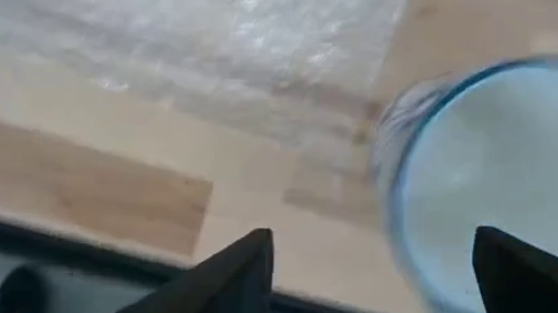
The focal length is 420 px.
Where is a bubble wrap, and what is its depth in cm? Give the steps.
Pixel: (236, 28)
Opposite edges: (30, 47), (387, 47)
Apparent size = 387 − 30 = 357 px
Actual size ≈ 17.4 cm
Distance = focal length × actual size / apparent size = 420 × 17.4 / 357 = 20.5 cm
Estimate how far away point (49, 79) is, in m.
0.203
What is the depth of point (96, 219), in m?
0.222
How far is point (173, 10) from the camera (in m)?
0.201
